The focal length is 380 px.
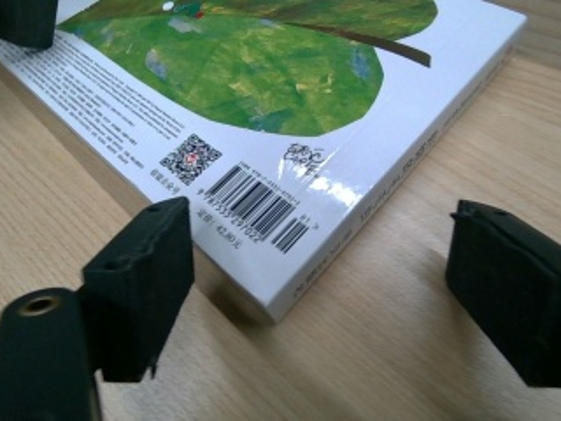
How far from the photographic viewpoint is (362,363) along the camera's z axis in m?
0.097

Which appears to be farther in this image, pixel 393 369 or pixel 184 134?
pixel 184 134

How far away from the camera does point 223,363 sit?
10.1 centimetres

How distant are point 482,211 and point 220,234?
0.067 metres

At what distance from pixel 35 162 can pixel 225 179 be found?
0.088m

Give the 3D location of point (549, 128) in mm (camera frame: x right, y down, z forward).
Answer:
(88, -27, 122)

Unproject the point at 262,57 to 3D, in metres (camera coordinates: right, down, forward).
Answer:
(-0.007, -0.056, 0.138)

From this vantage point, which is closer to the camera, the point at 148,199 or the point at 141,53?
the point at 148,199

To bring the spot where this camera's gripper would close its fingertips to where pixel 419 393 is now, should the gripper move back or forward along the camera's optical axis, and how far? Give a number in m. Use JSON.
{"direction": "back", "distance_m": 0.020}

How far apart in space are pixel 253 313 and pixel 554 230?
8.9 centimetres

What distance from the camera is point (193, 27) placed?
0.493 feet

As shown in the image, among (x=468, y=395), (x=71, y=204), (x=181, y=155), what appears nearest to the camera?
(x=468, y=395)

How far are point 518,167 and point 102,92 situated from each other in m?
0.148

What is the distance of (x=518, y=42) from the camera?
13.9cm

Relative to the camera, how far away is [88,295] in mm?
65

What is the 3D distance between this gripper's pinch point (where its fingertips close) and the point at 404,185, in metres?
0.032

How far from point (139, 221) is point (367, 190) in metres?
0.060

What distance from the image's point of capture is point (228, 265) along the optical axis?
0.345ft

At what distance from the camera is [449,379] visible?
93 millimetres

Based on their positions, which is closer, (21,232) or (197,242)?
(197,242)

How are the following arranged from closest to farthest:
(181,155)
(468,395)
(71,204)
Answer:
(468,395), (181,155), (71,204)

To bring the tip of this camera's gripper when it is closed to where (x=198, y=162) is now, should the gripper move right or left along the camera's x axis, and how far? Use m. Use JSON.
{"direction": "left", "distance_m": 0.034}

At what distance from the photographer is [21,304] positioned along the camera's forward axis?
62mm

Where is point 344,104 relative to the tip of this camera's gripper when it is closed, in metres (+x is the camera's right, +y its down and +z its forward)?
(0.009, -0.040, 0.006)

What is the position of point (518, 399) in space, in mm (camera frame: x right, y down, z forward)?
(57, 45, 89)

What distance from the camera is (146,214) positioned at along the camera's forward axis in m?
0.084

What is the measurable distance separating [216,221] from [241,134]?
0.026 meters
